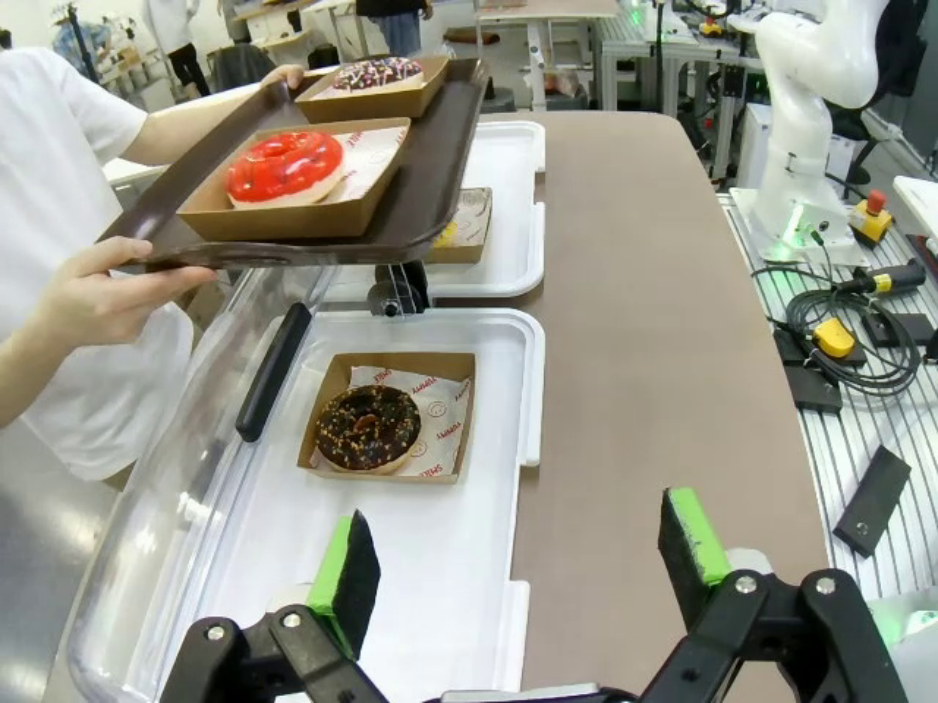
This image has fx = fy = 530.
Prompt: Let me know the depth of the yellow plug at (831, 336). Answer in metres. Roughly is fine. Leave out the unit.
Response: 0.63

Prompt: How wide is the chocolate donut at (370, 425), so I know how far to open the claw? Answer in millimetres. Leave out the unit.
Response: 90

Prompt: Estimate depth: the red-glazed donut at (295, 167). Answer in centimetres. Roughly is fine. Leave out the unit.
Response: 35

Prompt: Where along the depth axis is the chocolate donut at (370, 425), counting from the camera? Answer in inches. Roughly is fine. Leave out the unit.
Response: 18

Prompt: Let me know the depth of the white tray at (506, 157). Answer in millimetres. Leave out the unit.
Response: 809

